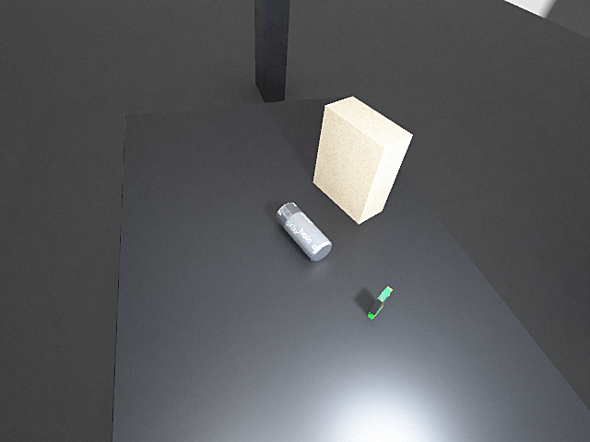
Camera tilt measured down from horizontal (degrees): 48
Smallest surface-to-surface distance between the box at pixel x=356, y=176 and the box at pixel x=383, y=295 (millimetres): 201
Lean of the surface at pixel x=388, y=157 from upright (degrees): 0
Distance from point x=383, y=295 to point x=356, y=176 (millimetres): 258
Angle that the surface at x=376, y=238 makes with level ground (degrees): 0
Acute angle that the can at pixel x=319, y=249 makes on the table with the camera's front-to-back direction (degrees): 40
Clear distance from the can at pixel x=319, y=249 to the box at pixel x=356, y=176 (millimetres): 107
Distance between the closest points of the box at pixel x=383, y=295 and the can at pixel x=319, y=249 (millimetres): 137
